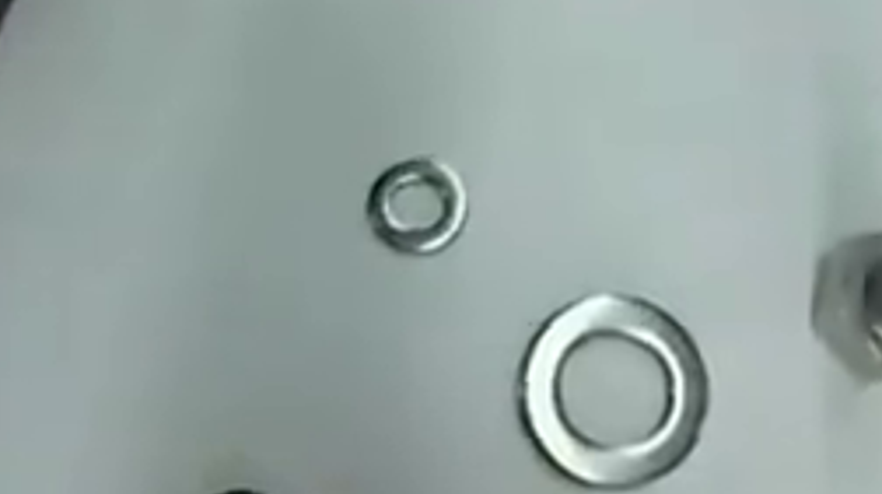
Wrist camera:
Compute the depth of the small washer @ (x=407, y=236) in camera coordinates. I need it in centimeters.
roughly 14.3 cm
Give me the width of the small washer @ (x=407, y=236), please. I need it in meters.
roughly 0.019 m
